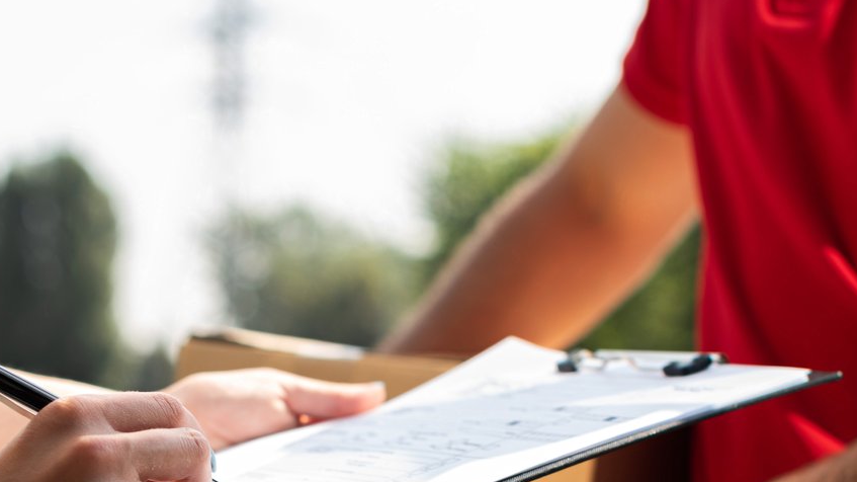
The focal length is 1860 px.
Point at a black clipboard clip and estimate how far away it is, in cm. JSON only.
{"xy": [632, 363], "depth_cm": 86.4}
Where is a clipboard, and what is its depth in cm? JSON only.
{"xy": [500, 480], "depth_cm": 66.3}
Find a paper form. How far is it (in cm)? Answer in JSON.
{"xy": [435, 451], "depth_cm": 74.5}
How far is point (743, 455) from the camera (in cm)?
96.5
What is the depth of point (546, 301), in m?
1.183
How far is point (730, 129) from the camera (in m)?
0.987
